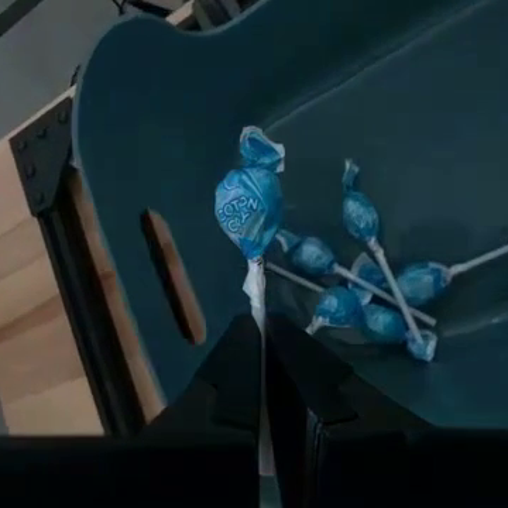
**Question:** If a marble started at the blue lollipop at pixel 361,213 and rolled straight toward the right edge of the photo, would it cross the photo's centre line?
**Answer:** no

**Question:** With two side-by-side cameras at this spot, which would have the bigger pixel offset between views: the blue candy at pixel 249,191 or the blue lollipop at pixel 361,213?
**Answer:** the blue candy

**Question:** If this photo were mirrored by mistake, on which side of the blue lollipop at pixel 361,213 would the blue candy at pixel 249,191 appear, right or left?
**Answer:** right

